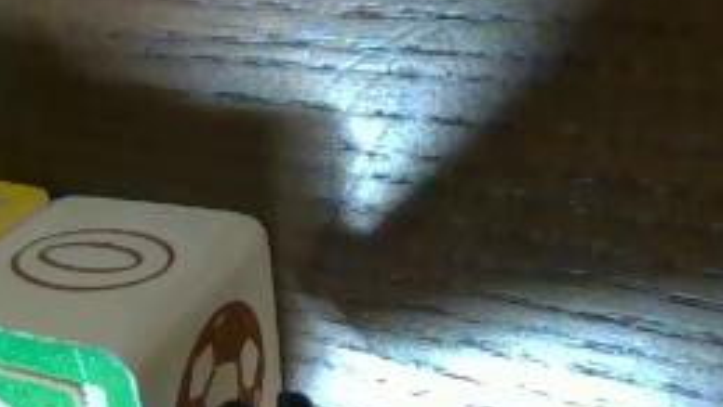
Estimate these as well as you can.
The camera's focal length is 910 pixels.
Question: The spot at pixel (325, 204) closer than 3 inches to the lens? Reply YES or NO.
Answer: NO.

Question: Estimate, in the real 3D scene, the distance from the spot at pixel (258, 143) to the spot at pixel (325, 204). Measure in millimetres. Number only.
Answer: 10

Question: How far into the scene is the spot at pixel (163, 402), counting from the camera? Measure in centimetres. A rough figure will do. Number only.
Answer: 9

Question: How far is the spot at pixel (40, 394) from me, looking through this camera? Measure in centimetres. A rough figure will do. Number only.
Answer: 9

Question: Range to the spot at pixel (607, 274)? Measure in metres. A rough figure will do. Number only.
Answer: 0.09

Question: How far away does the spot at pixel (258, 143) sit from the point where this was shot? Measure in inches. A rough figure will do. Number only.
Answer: 4

